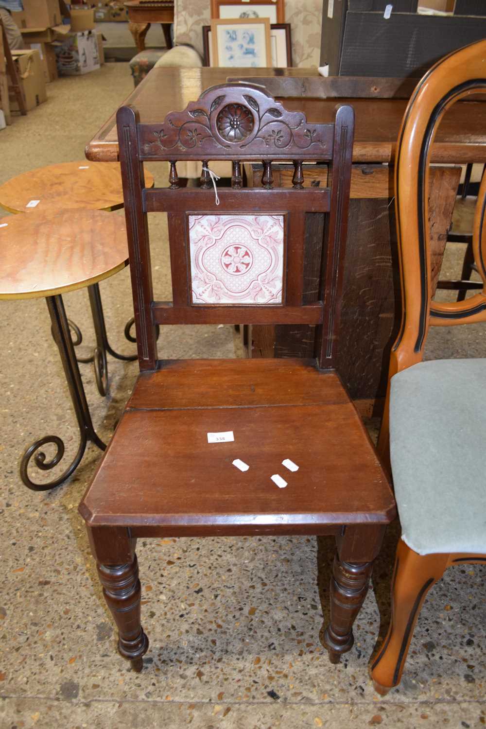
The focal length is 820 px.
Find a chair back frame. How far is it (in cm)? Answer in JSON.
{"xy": [237, 142], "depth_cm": 122.9}
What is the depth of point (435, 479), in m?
1.115
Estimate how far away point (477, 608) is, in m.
1.439
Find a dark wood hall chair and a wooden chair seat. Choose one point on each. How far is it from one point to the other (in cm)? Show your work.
Dark wood hall chair: pixel (237, 394), depth: about 131.6 cm
Wooden chair seat: pixel (263, 436), depth: about 122.6 cm
Offset in the image plane: about 7.0 cm
Depth offset = 131.6 - 122.6 = 9.0 cm
Straight-line distance = sqrt(offset in the image plane^2 + depth offset^2) = sqrt(7.0^2 + 9.0^2) = 11.4 cm
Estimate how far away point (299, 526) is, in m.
1.110
